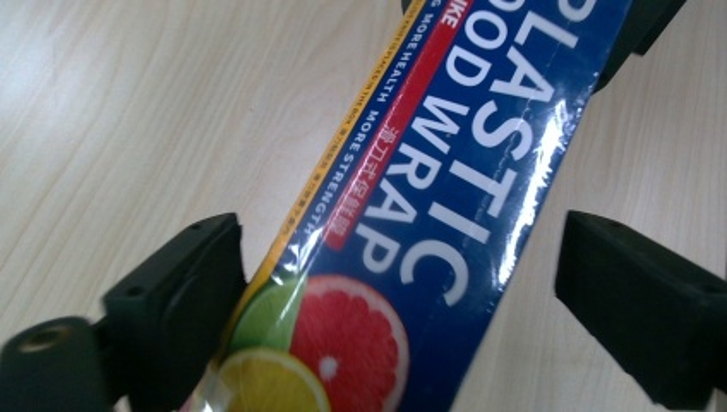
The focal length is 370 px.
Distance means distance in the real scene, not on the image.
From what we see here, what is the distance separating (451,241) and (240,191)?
15.4 cm

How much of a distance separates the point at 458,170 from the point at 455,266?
21mm

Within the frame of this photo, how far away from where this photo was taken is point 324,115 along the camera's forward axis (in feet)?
0.722

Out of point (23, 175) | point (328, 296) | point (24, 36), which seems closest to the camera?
point (328, 296)

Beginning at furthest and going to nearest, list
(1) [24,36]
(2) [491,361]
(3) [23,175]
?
(1) [24,36] > (3) [23,175] > (2) [491,361]

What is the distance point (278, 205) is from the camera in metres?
0.206

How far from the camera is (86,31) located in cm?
23.2

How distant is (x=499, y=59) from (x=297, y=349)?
8.1 cm

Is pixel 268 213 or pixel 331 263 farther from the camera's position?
pixel 268 213

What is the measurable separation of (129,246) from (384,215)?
0.176 meters

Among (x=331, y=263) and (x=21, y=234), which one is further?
(x=21, y=234)

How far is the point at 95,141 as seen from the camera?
0.702ft

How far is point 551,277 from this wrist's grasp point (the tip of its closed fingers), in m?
0.129

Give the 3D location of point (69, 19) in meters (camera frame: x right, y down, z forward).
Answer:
(-0.186, -0.118, 0.234)

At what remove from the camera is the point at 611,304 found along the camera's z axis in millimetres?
75

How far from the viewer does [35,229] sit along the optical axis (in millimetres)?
200

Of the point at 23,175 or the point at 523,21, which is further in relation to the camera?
the point at 23,175

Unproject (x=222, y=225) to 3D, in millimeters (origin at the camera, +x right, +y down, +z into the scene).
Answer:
(-32, 5, 84)

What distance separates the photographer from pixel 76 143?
213mm

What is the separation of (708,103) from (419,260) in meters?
0.259

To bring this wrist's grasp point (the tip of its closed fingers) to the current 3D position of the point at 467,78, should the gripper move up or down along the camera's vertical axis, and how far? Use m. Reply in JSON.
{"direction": "up", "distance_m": 0.037}

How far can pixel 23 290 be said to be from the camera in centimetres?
19.2

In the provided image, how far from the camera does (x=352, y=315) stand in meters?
0.079

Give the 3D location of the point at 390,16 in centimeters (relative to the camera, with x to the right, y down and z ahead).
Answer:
(1.8, -12.2, 23.9)

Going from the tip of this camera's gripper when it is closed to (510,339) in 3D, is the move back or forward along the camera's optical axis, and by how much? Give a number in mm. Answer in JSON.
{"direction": "forward", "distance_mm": 77}

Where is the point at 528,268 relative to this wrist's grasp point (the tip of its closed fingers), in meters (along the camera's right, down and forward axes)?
(0.079, 0.027, 0.087)
